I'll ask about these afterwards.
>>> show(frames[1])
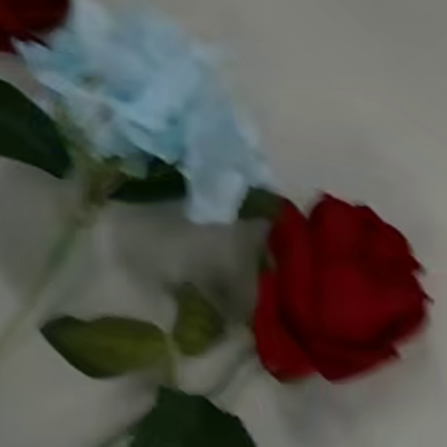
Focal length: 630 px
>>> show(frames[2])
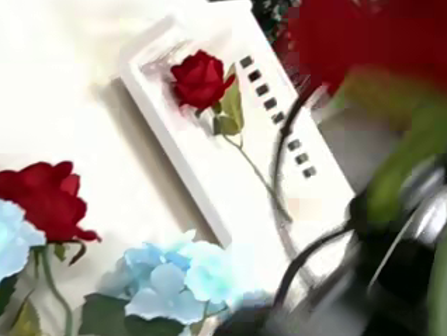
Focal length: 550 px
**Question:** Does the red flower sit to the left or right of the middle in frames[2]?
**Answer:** Left.

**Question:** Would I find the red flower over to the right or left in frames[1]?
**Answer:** Right.

